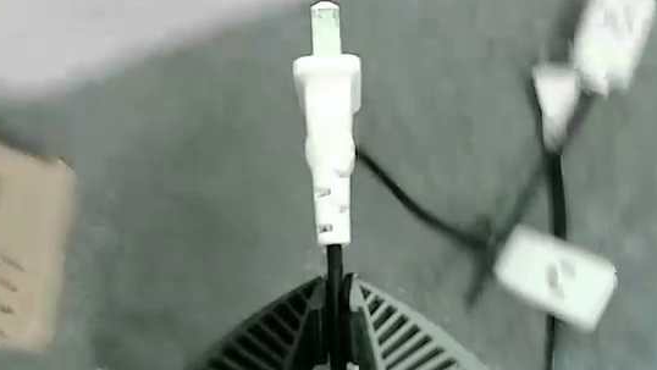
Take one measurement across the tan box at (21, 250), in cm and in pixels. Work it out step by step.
Actual span ≈ 14.1 cm
Opposite edges: (21, 152), (21, 348)
Span in the image = 348 - 152 = 196 px
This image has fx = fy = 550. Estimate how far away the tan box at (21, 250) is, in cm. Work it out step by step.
Distance from the camera = focal length · actual span / span in the image = 550 · 14.1 / 196 = 39.6 cm
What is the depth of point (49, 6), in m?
0.406
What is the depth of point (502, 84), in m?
0.318
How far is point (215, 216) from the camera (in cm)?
36.6
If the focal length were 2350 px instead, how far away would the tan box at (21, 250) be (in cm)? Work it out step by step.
Distance from the camera = focal length · actual span / span in the image = 2350 · 14.1 / 196 = 169.1 cm
